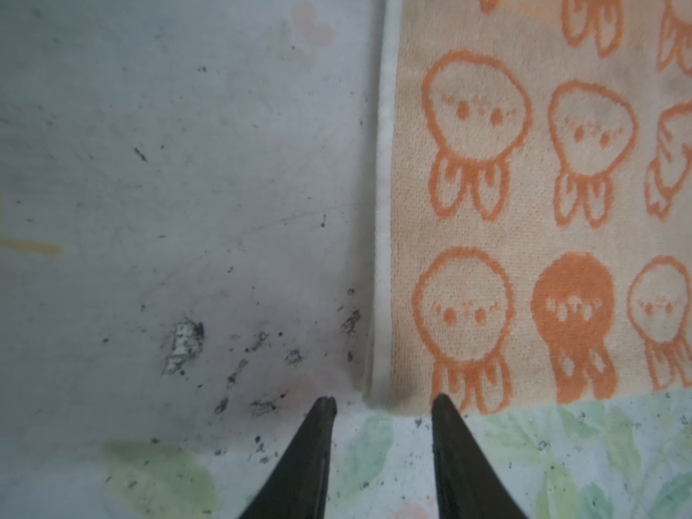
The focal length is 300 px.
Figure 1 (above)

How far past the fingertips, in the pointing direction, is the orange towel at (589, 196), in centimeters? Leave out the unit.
6.9

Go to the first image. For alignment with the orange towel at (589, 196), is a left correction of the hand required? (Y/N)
N

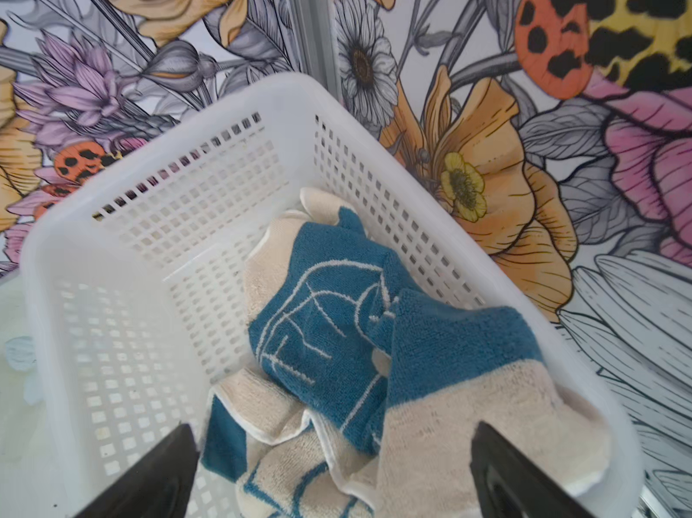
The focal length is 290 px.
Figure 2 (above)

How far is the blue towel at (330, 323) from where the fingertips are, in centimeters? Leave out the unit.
14.0

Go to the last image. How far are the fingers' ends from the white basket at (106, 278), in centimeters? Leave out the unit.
25.3

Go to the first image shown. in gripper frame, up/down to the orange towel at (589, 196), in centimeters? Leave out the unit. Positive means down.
-4.5

